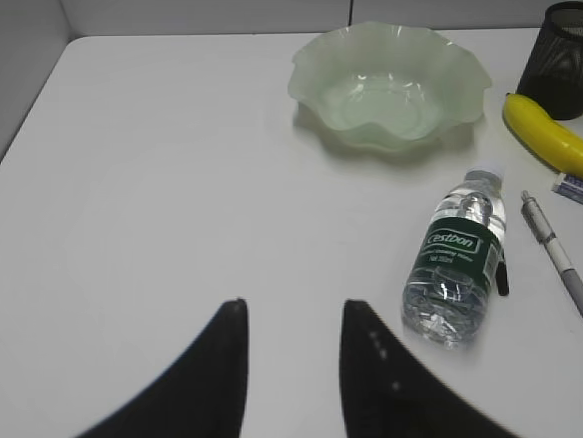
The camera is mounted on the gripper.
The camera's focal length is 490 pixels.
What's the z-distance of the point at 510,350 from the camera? 0.379 metres.
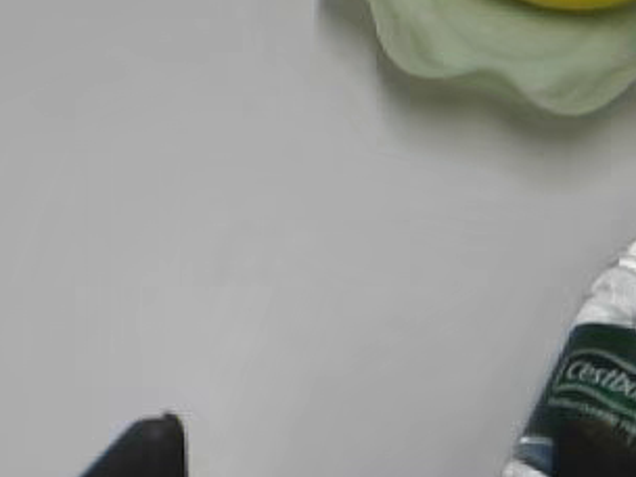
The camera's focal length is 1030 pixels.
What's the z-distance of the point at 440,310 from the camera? 0.456 metres.
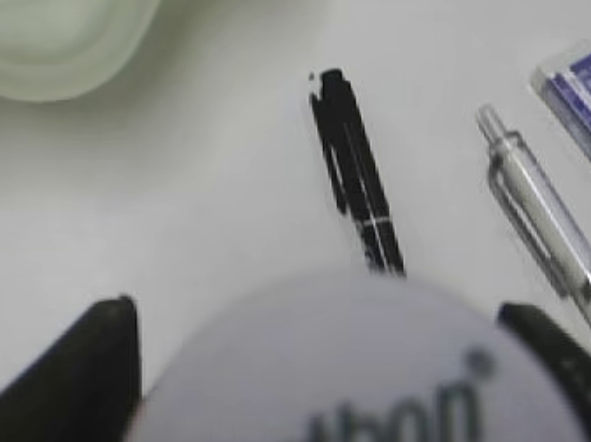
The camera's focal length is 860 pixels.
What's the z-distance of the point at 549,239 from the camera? 0.255 metres.
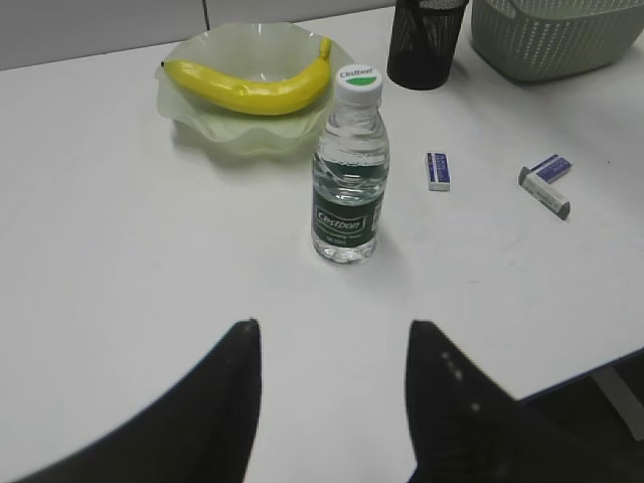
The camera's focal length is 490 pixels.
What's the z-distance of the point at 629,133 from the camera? 0.555 metres.
